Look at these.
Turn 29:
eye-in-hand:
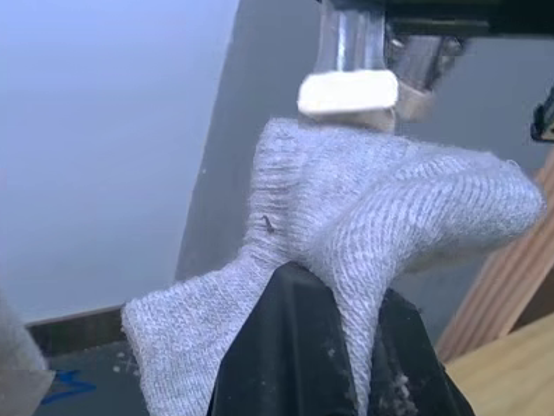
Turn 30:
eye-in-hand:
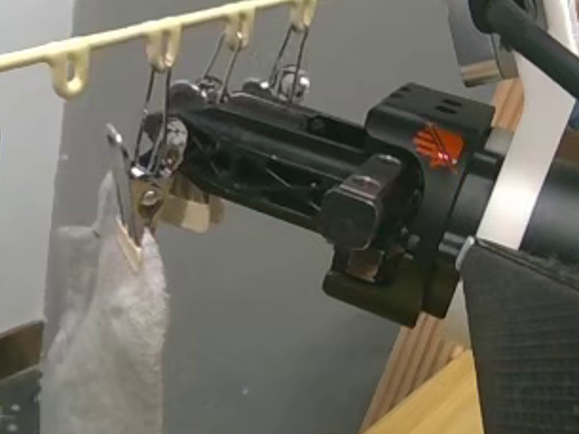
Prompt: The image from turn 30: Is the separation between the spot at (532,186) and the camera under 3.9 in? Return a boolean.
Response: false

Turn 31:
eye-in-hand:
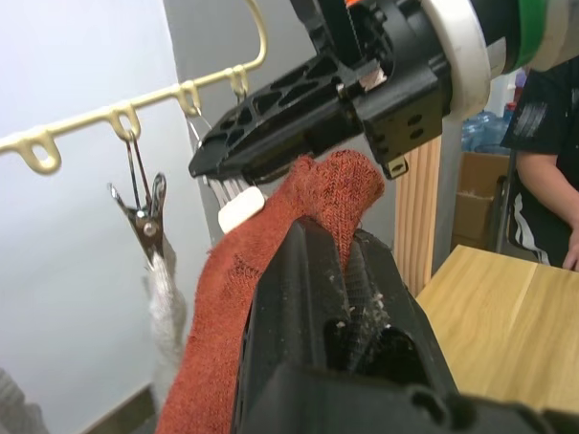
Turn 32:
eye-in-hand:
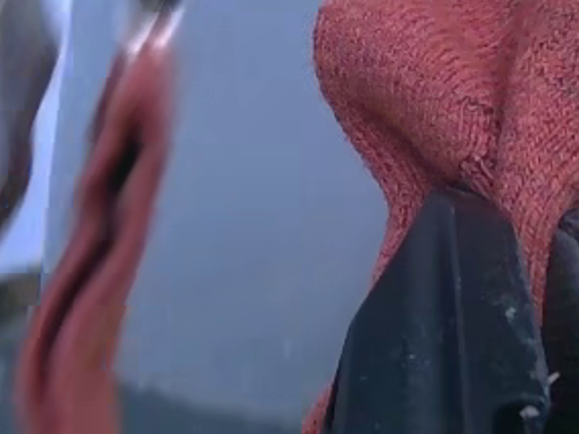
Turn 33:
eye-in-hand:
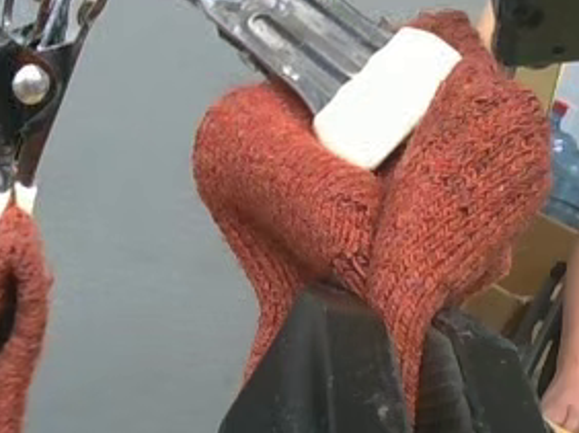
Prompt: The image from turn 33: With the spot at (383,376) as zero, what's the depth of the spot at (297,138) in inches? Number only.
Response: 1.2

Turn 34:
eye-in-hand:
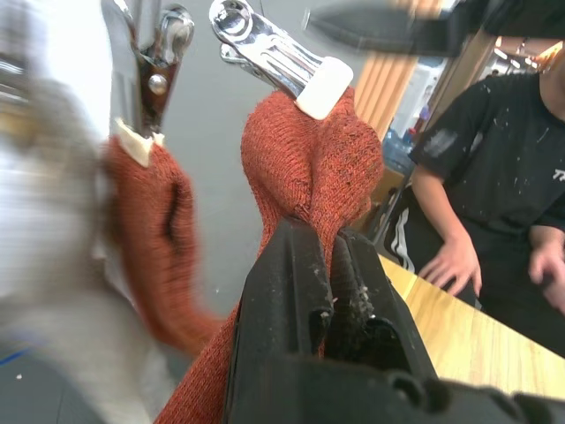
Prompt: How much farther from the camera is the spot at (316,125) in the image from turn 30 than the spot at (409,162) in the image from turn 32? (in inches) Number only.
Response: 4.3

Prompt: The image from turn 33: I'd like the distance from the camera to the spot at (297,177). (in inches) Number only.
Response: 3.7

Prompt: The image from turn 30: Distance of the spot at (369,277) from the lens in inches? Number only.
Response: 7.9

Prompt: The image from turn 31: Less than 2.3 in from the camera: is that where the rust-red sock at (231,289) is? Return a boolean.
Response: false

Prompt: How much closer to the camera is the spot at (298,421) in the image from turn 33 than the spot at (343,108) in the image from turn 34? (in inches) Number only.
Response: 1.8

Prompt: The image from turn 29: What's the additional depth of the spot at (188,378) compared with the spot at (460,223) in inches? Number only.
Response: 0.9

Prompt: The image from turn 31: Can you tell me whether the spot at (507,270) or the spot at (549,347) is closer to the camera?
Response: spot at (549,347)

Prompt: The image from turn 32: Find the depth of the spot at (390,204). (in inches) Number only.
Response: 3.9

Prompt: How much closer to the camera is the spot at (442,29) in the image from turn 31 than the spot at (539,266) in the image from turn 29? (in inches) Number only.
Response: 18.0

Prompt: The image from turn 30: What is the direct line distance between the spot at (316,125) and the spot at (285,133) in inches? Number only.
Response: 0.4

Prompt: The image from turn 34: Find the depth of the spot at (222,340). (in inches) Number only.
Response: 3.1

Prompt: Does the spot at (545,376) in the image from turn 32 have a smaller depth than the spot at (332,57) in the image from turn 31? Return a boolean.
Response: true

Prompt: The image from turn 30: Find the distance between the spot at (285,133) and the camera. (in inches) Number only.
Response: 7.9

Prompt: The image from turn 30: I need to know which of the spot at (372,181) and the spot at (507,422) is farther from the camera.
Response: spot at (372,181)

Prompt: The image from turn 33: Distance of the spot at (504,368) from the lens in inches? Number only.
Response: 3.0

